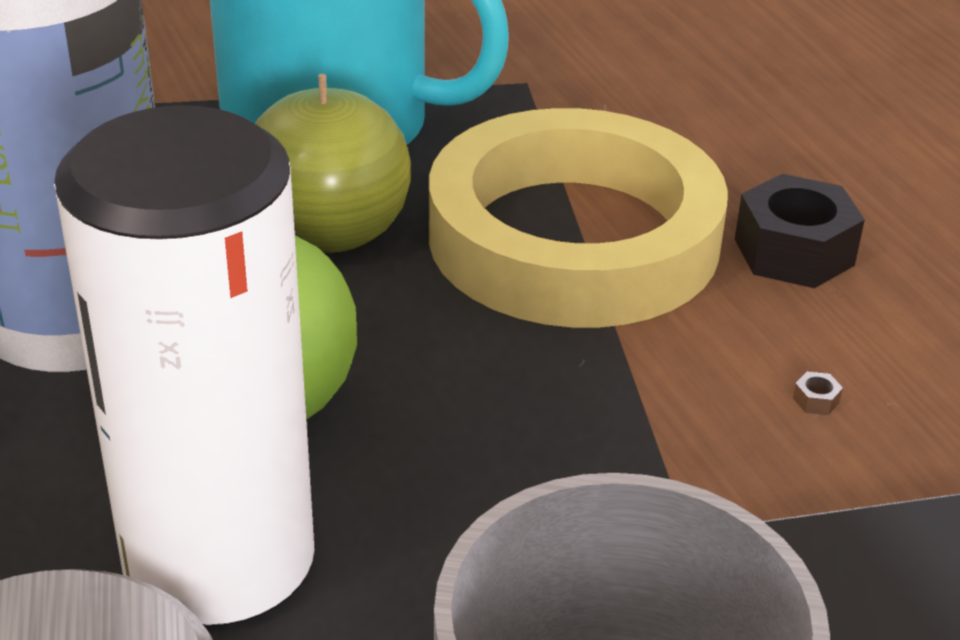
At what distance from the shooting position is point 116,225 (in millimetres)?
326

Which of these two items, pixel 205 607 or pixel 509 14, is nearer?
pixel 205 607

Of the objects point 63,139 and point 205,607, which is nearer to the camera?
point 205,607

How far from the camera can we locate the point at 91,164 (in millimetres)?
339

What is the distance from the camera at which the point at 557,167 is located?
582 mm

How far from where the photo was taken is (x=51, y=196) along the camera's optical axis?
0.449 m

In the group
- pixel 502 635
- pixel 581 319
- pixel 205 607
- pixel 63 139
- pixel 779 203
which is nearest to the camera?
pixel 502 635

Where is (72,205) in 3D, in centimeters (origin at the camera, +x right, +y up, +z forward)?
(-8.9, 2.5, 33.2)

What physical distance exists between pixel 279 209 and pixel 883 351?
0.816 feet

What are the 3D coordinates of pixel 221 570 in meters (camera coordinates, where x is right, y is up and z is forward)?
(-0.067, -0.065, 0.390)

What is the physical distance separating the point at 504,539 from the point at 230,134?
0.121 metres

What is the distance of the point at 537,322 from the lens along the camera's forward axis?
1.693ft

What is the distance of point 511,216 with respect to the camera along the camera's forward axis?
56.7 centimetres

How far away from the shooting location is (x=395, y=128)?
0.530 metres

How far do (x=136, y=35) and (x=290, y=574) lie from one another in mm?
166

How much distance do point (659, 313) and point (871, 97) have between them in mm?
189

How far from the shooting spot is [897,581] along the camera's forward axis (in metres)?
0.415
